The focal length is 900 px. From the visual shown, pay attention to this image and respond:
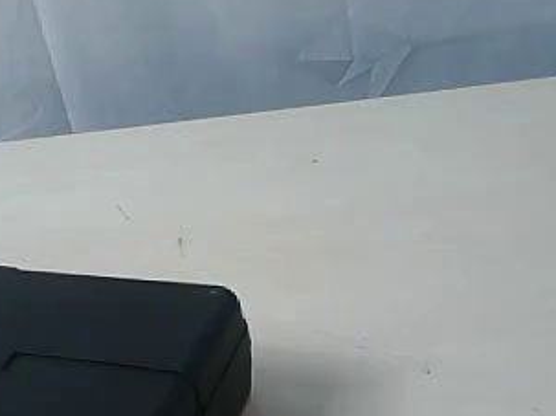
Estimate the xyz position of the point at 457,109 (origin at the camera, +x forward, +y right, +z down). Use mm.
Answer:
(645, 125, -69)

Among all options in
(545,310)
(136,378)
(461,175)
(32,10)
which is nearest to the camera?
(136,378)

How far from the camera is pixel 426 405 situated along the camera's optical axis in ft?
1.280

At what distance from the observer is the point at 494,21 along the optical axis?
727mm

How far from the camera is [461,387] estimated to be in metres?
0.398

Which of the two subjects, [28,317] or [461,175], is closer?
[28,317]

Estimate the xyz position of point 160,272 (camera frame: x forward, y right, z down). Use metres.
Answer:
(0.511, -0.067, 0.037)

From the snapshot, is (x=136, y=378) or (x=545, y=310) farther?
(x=545, y=310)

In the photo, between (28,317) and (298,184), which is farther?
(298,184)

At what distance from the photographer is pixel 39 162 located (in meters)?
0.665

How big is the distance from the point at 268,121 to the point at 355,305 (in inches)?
9.59

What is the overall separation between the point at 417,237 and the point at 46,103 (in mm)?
387

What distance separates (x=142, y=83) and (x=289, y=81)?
0.400ft

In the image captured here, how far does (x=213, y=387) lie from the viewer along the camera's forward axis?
0.352 m

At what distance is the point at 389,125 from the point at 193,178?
5.60 inches

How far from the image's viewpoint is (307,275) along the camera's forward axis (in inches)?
19.27

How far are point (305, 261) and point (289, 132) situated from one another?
0.561ft

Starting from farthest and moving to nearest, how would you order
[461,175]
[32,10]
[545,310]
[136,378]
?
[32,10]
[461,175]
[545,310]
[136,378]

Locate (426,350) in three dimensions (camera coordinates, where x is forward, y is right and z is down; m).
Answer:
(0.423, 0.069, 0.067)

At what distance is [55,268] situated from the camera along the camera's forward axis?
1.729 feet

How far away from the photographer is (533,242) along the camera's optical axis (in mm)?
490

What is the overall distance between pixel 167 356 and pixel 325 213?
0.726ft

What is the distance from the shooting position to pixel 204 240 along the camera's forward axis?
1.757 feet
